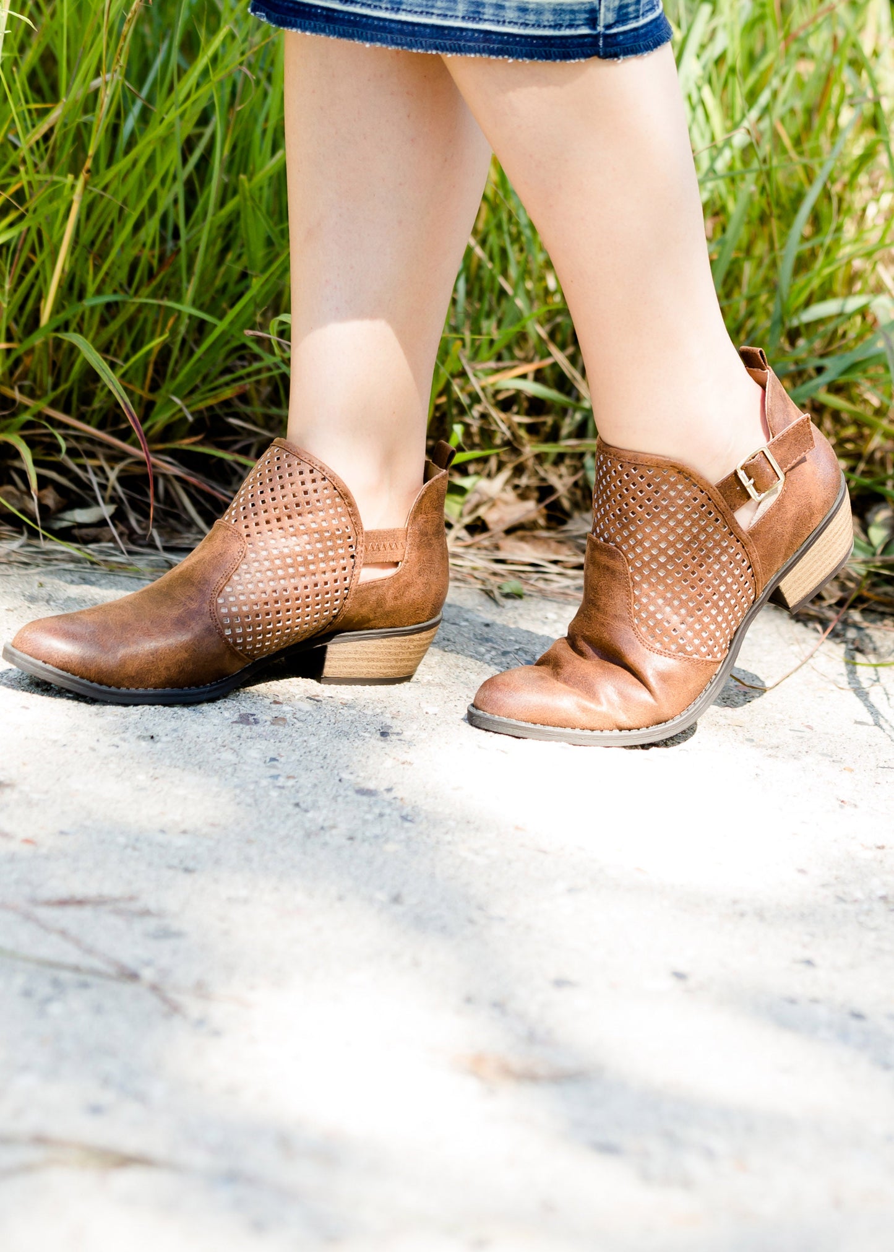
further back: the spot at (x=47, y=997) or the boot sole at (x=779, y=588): the boot sole at (x=779, y=588)
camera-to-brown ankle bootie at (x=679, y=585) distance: 981 mm
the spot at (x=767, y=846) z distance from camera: 883 mm
